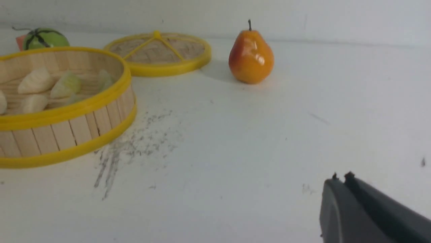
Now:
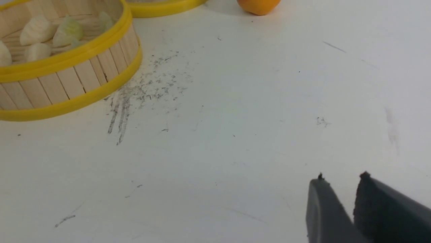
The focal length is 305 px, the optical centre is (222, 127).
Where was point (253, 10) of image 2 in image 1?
[244, 79]
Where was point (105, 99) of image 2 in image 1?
[95, 152]
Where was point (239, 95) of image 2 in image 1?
[228, 157]
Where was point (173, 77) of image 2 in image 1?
[164, 134]
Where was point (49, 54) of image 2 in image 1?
[45, 105]
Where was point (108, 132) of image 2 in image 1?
[94, 186]
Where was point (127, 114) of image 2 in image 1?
[115, 169]
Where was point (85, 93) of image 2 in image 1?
[75, 146]
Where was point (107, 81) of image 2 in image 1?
[100, 135]
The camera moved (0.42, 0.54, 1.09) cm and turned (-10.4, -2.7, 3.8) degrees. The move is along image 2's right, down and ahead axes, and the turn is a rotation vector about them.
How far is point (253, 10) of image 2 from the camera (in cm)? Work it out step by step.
Match in image 1: (244, 79)
Lens distortion: small
Corrected for the turn = (244, 79) rotated by (10.4, 2.7, -3.8) degrees = (255, 18)
Disparity in y = 18 - 10 = 8 px, too small to triangulate
Depth ~ 47.6 cm
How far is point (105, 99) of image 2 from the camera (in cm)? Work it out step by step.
Match in image 1: (95, 152)
Lens distortion: small
Corrected for the turn = (95, 152) rotated by (10.4, 2.7, -3.8) degrees = (112, 104)
Disparity in x = 112 - 105 = 7 px, too small to triangulate
Depth ~ 36.6 cm
